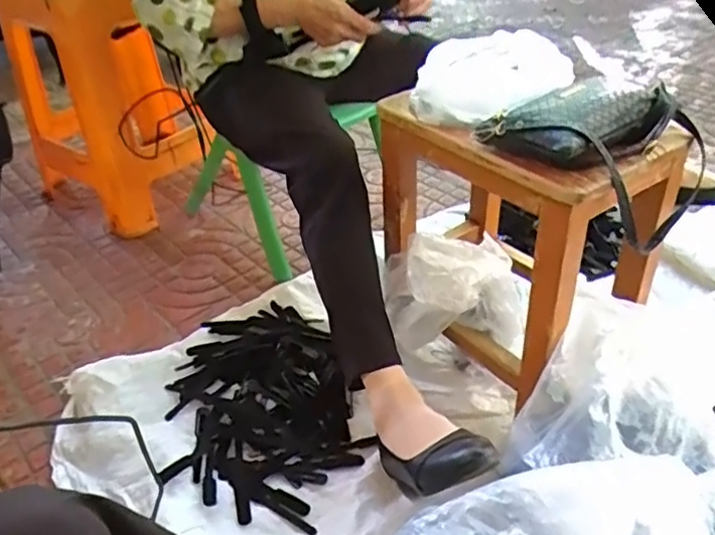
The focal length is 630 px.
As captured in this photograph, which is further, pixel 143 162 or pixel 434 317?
pixel 143 162

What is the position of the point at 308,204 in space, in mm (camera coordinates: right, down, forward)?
(-66, -85, 847)

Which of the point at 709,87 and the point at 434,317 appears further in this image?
the point at 709,87

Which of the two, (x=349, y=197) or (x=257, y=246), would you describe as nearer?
(x=349, y=197)

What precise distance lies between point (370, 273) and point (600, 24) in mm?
1644

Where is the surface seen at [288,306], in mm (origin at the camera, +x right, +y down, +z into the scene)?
(-117, 66, 1060)

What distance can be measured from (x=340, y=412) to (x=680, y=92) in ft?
4.255

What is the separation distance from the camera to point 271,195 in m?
1.344

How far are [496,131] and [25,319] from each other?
915mm

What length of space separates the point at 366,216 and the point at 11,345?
63.8 cm

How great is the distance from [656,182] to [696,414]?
255 mm

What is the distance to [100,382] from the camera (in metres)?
0.892

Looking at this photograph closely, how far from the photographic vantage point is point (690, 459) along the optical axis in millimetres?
641

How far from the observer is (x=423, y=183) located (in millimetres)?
1409

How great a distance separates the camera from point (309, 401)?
91.1 cm

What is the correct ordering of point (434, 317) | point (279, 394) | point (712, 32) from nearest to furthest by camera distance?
point (434, 317) < point (279, 394) < point (712, 32)

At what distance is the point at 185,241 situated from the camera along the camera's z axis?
126.4cm

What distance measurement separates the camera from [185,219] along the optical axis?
1.290m

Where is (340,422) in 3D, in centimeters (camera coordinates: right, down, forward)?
(-2.3, 21.9, 88.0)

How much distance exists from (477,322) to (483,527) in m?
0.336

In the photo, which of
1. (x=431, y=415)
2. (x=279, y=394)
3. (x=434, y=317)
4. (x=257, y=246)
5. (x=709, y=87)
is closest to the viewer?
(x=431, y=415)

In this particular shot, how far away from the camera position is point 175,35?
0.907 meters

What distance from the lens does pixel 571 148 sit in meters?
0.600
